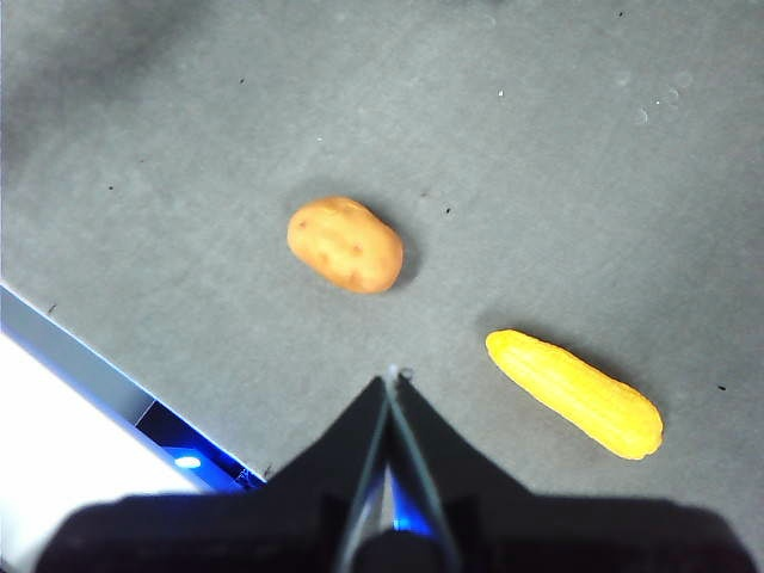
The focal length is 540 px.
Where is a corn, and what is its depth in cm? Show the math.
Location: (574, 395)
Endpoints: (558, 413), (591, 365)
Size in pixels = √((591 - 558)² + (413 - 365)²) = 58 px
True size ≈ 4.1 cm
Distance from the camera = focal length × true size / size in pixels = 540 × 4.1 / 58 = 38.2 cm
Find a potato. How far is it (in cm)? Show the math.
Location: (346, 246)
Endpoints: (298, 208), (395, 279)
Size in pixels = √((395 - 298)² + (279 - 208)²) = 120 px
True size ≈ 9.0 cm
Distance from the camera = focal length × true size / size in pixels = 540 × 9.0 / 120 = 40.5 cm
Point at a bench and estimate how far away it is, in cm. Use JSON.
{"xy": [537, 143], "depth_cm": 45.3}
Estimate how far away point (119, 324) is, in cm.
43.0
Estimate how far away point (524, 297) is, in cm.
42.7
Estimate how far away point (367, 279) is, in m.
0.387
